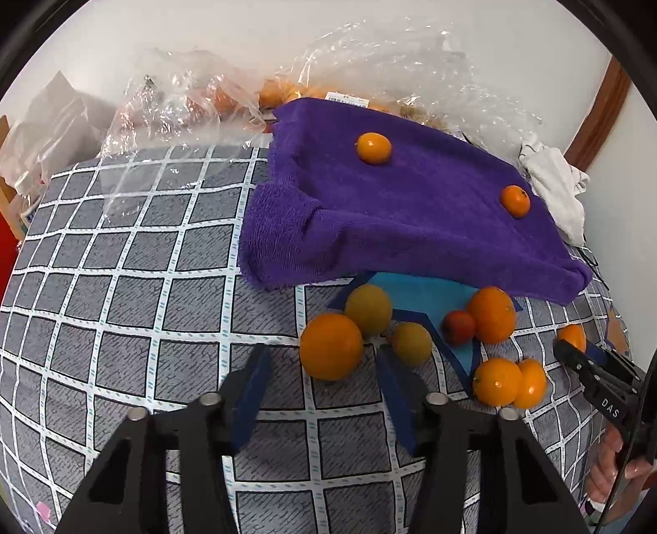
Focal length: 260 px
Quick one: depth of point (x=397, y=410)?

3.1in.

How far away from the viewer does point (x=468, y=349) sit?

5.9in.

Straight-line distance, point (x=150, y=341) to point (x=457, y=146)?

15.1in.

